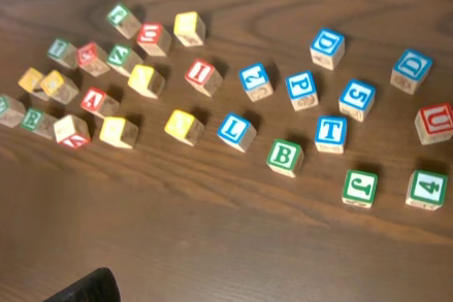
Rotate the picture so its right edge becomes the top. Is the green block at [120, 11] now below or above the green cube at [358, 194]?
Below.

If a grasp were aimed at the exact centre of this view, on which side of the green block at [120, 11] would the gripper close, left or right?
Right.

Which way must the camera pan, right or left, for the green cube at [358, 194] to leave the frame without ever passing the middle?
Left.

